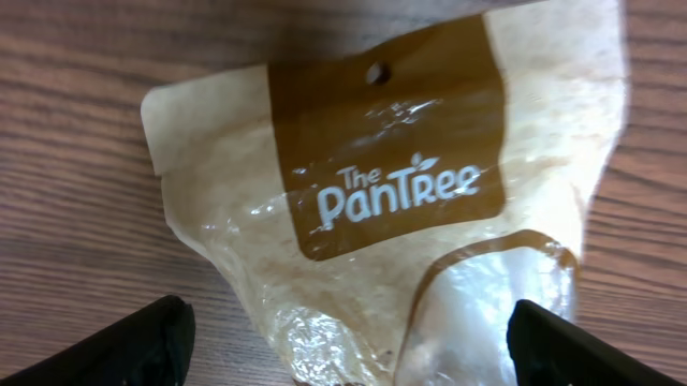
What is the projected distance from the fingertips to the snack packet along the approach direction?
A: 6.4 cm B: 18.8 cm C: 3.7 cm D: 10.9 cm
Answer:
C
What vertical correction in the tool frame aligns the tool tip with the snack packet?
A: down 2.6 cm B: up 2.6 cm
Answer:
B
lateral offset of the snack packet from the gripper fingers in centimetres?
Answer:
Right 1.3 cm
